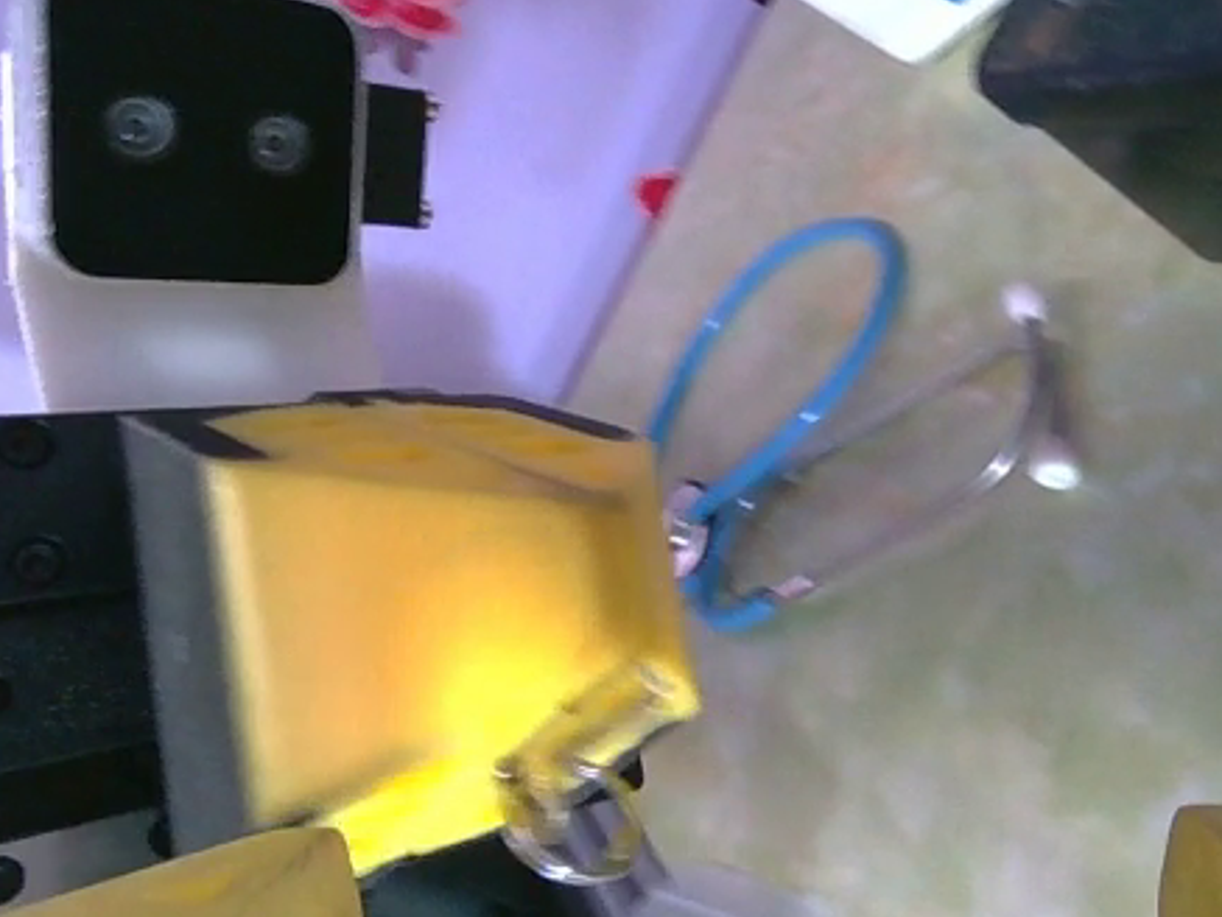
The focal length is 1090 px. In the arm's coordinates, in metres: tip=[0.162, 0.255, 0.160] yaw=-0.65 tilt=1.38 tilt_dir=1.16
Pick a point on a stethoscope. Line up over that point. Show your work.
Stethoscope: at (708, 513)
Spot straight below the gripper: below the picture
Error right in the picture ≈ -0.192 m
Error up in the picture ≈ 0.267 m
Picture right, in the arm's axes = (cos(yaw), sin(yaw)) = (cos(-0.65), sin(-0.65)) = (0.796, -0.605)
Picture up, in the arm's axes = (-sin(yaw), cos(yaw)) = (0.605, 0.796)
Move = error right × picture right + error up × picture up = -0.192 × (0.796, -0.605) + 0.267 × (0.605, 0.796) = (0.009, 0.329) m
Target = tip + move = (0.162, 0.255) + (0.009, 0.329) = (0.171, 0.584) m
Distance to move = √(0.009² + 0.329²) = 0.329 m
Lined up before moving (within 0.02 m)? 0.329 ≥ 0.02, so no
